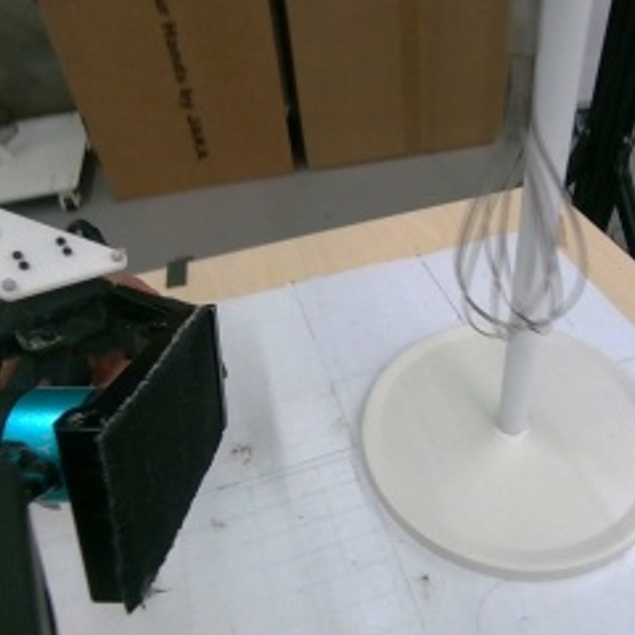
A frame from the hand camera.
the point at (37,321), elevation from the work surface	14 cm
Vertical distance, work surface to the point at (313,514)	0 cm
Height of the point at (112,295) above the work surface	12 cm
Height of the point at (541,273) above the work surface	14 cm
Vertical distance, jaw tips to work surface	26 cm
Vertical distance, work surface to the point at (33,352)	12 cm
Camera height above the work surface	34 cm
